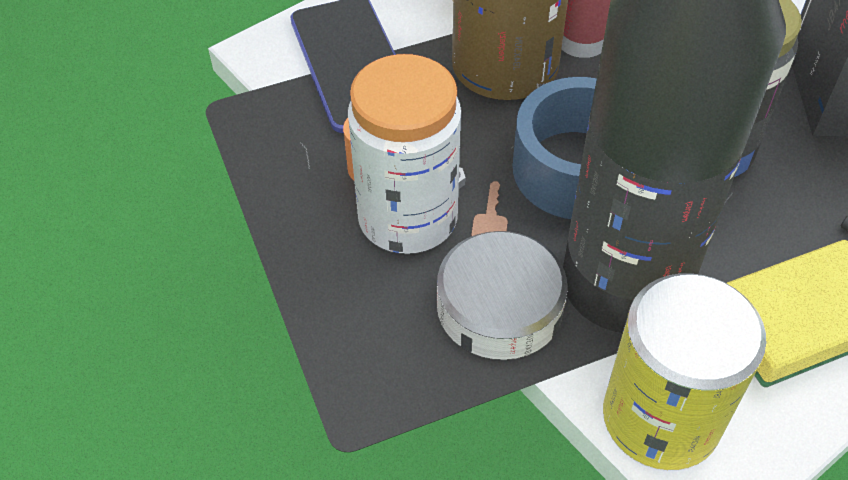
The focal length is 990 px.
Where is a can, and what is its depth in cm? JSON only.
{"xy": [501, 295], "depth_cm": 63.8}
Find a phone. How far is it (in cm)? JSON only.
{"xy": [339, 49], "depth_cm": 81.7}
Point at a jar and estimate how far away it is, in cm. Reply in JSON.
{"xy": [405, 152], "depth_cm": 61.1}
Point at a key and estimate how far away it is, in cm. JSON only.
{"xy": [490, 215], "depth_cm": 71.8}
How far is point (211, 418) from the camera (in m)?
1.326
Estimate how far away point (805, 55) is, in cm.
78.1
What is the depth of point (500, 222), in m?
0.714
